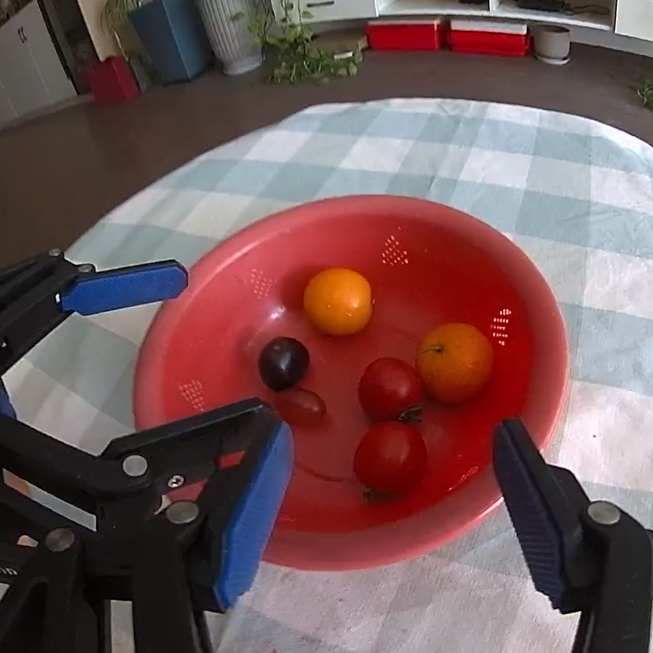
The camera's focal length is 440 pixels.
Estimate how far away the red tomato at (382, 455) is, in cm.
18.6
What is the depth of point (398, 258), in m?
0.256
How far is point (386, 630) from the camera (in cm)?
15.6
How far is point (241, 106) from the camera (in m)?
1.715
